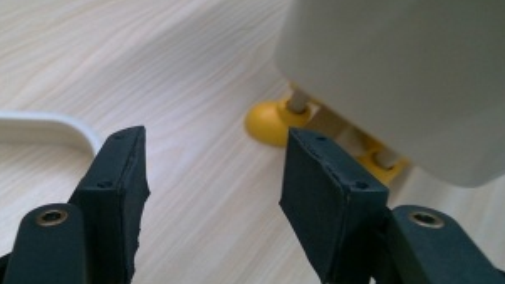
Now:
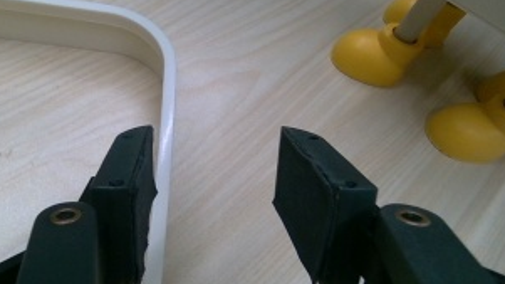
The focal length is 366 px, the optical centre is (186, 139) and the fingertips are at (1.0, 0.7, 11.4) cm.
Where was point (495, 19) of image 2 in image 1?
[341, 108]
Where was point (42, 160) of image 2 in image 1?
[3, 248]
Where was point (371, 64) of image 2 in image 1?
[274, 131]
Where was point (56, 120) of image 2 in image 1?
[12, 211]
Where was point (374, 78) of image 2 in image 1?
[278, 141]
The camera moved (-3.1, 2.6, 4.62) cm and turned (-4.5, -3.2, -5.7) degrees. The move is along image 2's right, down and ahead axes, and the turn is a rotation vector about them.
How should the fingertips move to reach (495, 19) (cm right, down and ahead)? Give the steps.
In image 1: (341, 108)
Lens distortion: small
Without the rotation = (341, 108) rotated by (4.5, 3.2, 5.7) degrees = (371, 95)
Parallax in x = 371 - 495 = -124 px
Pixels from centre = 371 - 186 = 185 px
Depth = (focal length * move right - pixels from centre * move ahead) / parallax = (366 * (-3.1) - 185 * 4.62) / (-124) = (-1134.6 - 854.7) / (-124) = -1989.3 / (-124) = 16.0 cm
Right of the camera: about 13.7 cm
Down from the camera: about -5.3 cm
Offset = (right, down, depth) - fingertips = (13.7, -5.3, 16.0) - (1.0, 0.7, 11.4) = (12.7, -6.0, 4.6) cm
Is that point where the fingertips would close? no
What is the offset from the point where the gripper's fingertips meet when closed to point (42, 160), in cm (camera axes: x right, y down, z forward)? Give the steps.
In image 1: (3, 248)
Lens distortion: small
Without the rotation = (3, 248) rotated by (4.5, 3.2, 5.7) degrees = (23, 198)
Parallax in y = 198 - 160 = 38 px
Pixels from centre = 198 - 139 = 59 px
Depth = (focal length * move down - pixels from centre * move ahead) / parallax = (366 * 2.6 - 59 * 4.62) / 38 = (951.6 - 272.58) / 38 = 679.02 / 38 = 17.9 cm
Right of the camera = (x - centre x) * depth / focal length = (42 - 186) * 17.9 / 366 = -7.0 cm
Down from the camera = (y - centre y) * depth / focal length = (160 - 139) * 17.9 / 366 = 1.0 cm
Offset = (right, down, depth) - fingertips = (-7.0, 1.0, 17.9) - (1.0, 0.7, 11.4) = (-8.0, 0.3, 6.5) cm
Is that point where the fingertips would close? no
